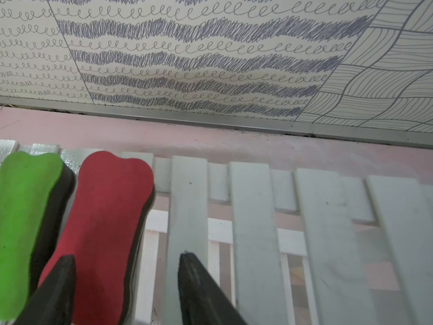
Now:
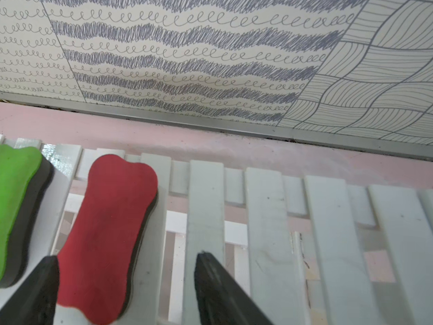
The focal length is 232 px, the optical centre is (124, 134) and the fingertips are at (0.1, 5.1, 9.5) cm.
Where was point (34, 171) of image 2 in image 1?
[55, 180]
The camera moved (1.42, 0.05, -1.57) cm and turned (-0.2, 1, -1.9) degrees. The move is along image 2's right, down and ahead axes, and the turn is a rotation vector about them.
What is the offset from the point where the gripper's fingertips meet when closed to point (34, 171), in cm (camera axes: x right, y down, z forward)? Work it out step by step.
Same point in image 1: (55, 180)
Lens distortion: small
With the camera's turn undone = (55, 180) rotated by (0.2, -1, 1.9) degrees = (49, 177)
Shift in x = 49 - 34 = 15 px
Pixels from centre = 49 - 124 = -75 px
Depth = (focal length * move right - pixels from centre * move ahead) / shift = (232 * 1.42 - (-75) * (-1.57)) / 15 = (329.44 - 117.75) / 15 = 211.69 / 15 = 14.1 cm
Right of the camera ≈ -5.5 cm
Down from the camera ≈ 2.1 cm
From the fingertips = (right, down, depth) - fingertips = (-5.5, 2.1, 14.1) - (0.1, 5.1, 9.5) = (-5.6, -3.0, 4.6) cm
Between the fingers? no
